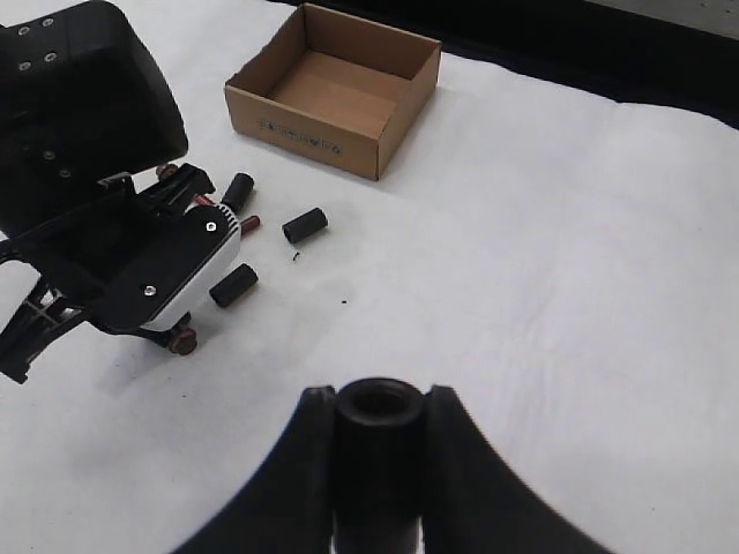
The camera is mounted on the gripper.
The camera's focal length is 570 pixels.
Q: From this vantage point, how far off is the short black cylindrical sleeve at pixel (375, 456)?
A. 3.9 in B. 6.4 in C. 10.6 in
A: A. 3.9 in
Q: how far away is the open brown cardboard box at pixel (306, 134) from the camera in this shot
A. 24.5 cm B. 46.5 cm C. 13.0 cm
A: B. 46.5 cm
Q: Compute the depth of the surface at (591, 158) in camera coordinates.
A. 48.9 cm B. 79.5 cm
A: A. 48.9 cm
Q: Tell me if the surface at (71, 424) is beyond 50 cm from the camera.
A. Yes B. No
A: B. No
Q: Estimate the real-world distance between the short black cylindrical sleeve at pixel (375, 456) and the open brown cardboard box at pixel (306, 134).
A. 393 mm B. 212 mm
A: A. 393 mm
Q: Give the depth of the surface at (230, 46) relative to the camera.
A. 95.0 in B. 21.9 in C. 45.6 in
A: B. 21.9 in
